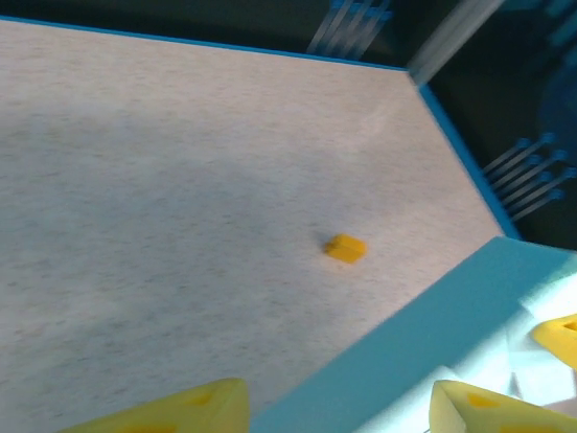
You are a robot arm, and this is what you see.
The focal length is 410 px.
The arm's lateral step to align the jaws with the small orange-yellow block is 0.5 cm to the right.
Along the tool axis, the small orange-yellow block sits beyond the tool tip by 35.7 cm.
